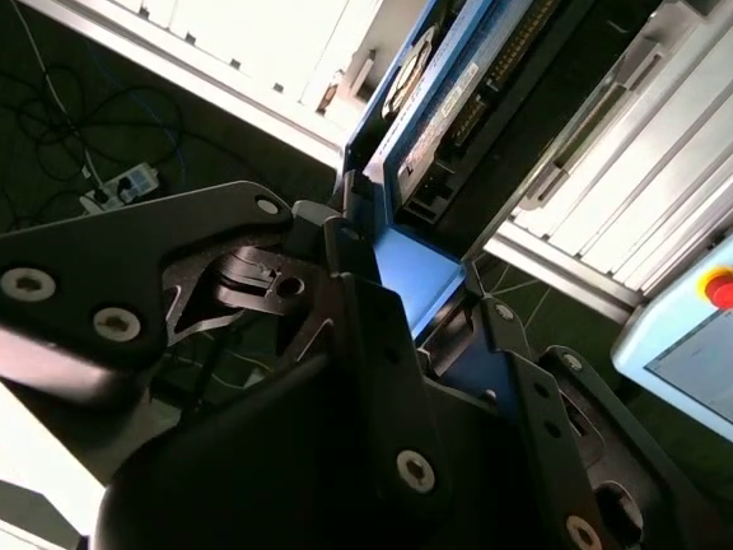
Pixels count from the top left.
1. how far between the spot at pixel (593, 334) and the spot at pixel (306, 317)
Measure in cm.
165.7 centimeters
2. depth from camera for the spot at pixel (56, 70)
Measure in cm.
119.9 centimeters
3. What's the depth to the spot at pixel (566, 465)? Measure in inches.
3.3 inches
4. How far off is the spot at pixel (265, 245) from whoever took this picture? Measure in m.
0.107 meters
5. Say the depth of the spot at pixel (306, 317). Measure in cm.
11.4 centimeters
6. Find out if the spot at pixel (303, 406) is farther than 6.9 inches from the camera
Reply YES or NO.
NO
